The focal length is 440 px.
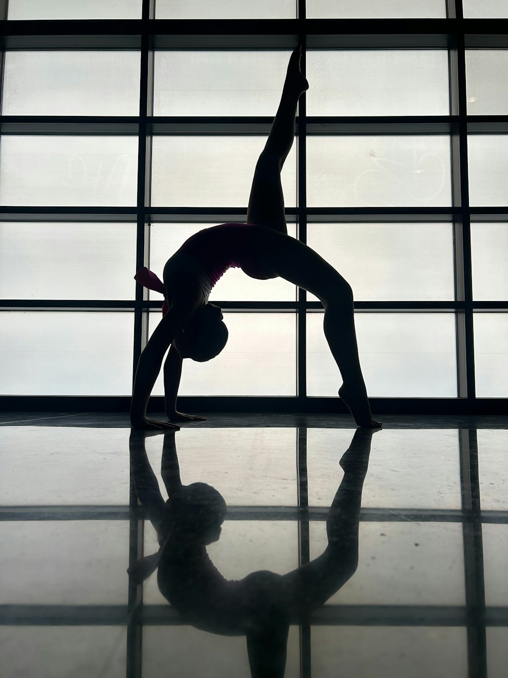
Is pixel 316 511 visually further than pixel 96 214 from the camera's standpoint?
No

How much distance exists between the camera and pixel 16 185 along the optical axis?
11.1 ft

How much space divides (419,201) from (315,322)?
1.22 meters

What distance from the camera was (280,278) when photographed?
329cm

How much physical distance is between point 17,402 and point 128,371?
30.8 inches

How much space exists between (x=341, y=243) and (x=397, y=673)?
324 cm

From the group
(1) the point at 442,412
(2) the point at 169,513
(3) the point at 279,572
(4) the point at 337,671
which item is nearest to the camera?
(4) the point at 337,671

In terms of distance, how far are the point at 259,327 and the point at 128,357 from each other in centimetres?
102

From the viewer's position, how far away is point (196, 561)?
0.43m

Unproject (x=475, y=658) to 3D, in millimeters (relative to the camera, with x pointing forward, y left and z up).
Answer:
(297, -151, -217)

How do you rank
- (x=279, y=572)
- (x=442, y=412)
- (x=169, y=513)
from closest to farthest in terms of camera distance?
(x=279, y=572) < (x=169, y=513) < (x=442, y=412)

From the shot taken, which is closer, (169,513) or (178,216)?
(169,513)

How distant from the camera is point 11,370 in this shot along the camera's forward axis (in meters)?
3.30

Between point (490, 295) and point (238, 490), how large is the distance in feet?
10.3

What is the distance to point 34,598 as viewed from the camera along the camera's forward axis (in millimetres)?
359

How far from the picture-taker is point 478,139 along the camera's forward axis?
3.37m

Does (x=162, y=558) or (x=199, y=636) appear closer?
(x=199, y=636)

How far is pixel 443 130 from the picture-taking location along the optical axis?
3.35 metres

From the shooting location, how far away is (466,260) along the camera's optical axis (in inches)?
124

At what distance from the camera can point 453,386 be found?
3.26m

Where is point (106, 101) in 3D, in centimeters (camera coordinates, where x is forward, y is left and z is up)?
(346, 117, 187)

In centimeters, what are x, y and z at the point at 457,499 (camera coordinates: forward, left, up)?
(68, -32, -25)

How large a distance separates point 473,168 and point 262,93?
1.74 metres
